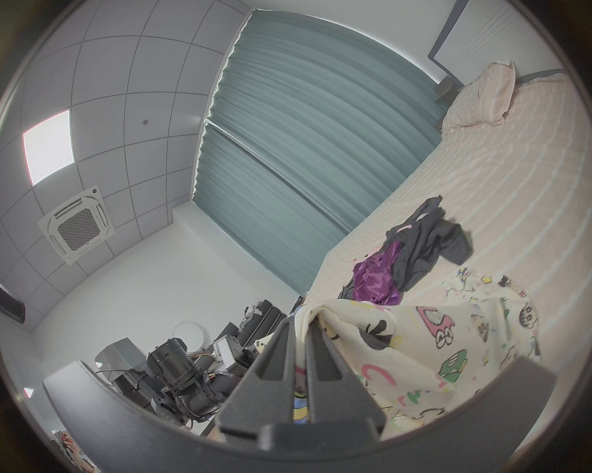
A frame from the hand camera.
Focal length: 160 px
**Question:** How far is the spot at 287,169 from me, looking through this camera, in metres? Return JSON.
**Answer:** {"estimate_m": 1.76}

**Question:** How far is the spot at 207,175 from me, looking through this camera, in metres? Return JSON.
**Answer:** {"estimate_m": 2.36}

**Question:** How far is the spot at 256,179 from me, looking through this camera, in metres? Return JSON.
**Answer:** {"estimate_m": 2.00}

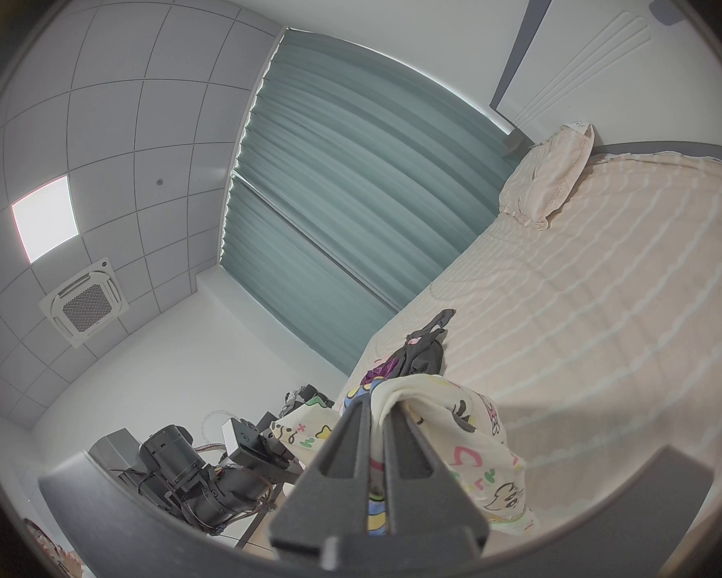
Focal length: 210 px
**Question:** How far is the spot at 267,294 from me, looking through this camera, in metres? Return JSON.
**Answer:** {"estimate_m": 2.90}

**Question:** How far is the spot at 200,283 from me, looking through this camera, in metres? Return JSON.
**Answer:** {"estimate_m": 2.83}

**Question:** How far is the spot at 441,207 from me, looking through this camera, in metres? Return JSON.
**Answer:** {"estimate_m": 1.49}

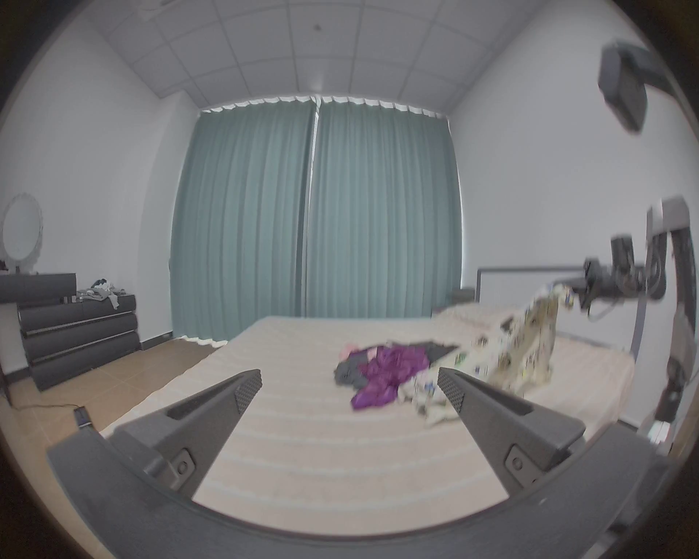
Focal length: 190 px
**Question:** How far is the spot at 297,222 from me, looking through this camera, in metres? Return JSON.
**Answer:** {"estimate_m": 1.75}

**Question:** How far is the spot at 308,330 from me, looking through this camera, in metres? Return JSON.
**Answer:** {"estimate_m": 1.15}

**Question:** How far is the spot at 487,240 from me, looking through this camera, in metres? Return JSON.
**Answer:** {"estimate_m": 1.54}

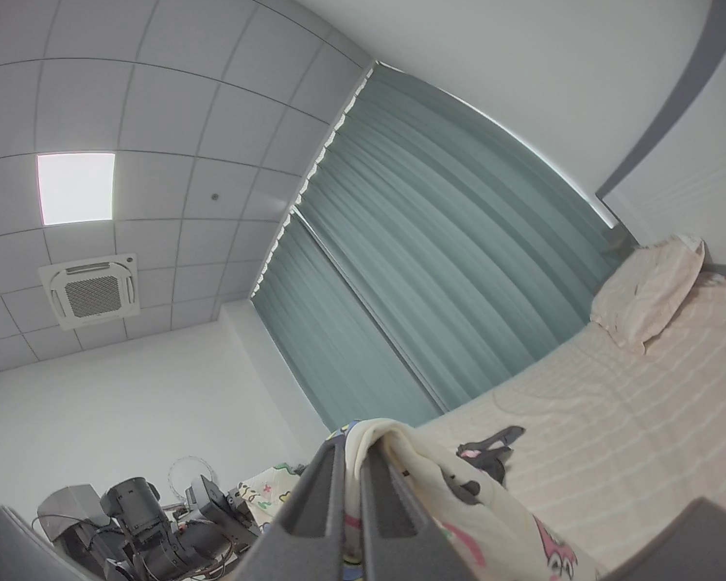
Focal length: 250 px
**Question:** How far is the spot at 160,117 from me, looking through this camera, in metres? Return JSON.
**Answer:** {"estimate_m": 1.21}

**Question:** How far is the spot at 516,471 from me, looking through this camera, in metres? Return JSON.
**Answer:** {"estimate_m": 0.55}

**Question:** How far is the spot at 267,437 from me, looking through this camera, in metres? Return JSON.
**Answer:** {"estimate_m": 2.66}

